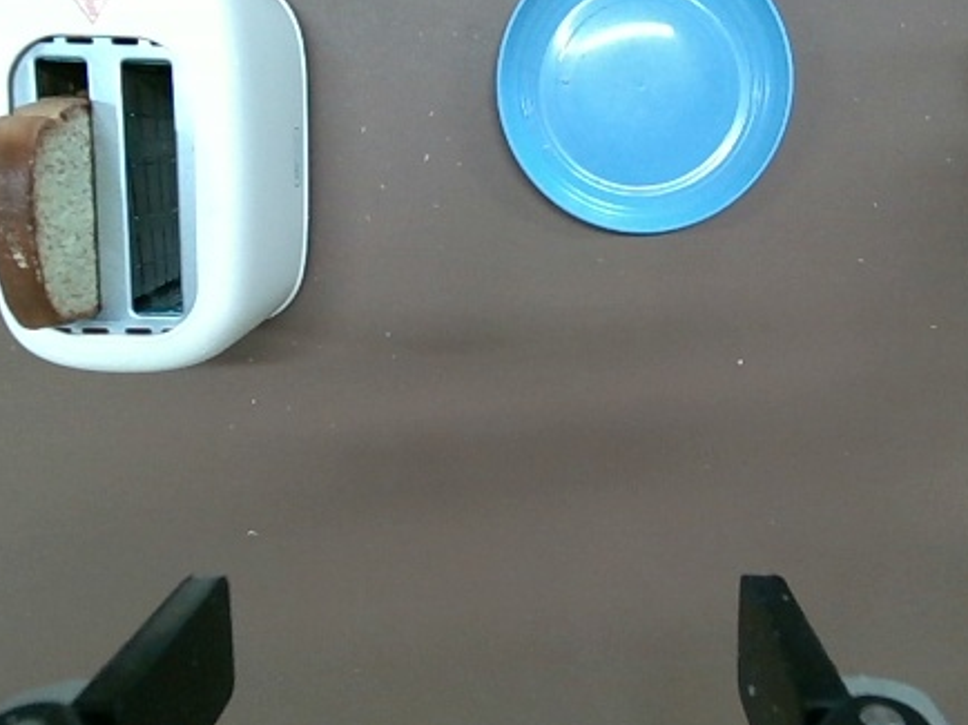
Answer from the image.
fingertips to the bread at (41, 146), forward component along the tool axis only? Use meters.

0.223 meters

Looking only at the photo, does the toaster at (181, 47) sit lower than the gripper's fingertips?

no

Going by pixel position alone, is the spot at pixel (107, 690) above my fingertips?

no

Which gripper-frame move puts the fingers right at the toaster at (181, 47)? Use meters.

0.168 meters left, 0.147 meters up and 0.273 meters forward

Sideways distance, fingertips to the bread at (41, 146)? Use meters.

0.212 meters left

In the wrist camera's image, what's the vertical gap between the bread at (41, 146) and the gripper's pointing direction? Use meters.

0.097 meters up

